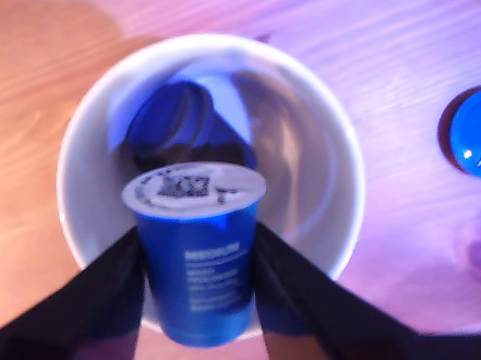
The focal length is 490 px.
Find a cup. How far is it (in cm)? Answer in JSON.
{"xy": [193, 208], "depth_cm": 10.5}
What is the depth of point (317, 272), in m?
0.101
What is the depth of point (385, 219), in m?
0.204
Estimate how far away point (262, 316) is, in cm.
11.5
